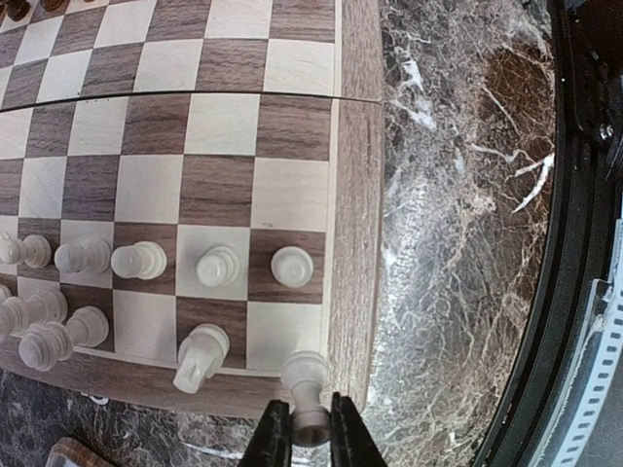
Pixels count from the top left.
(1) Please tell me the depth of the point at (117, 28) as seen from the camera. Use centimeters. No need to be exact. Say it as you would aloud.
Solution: thirteen centimetres
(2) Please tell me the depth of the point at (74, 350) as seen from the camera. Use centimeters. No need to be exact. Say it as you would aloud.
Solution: thirteen centimetres
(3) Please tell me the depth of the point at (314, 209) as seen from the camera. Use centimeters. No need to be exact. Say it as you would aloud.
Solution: fourteen centimetres
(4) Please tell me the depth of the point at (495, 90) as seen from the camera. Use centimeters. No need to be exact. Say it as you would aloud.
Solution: seventeen centimetres
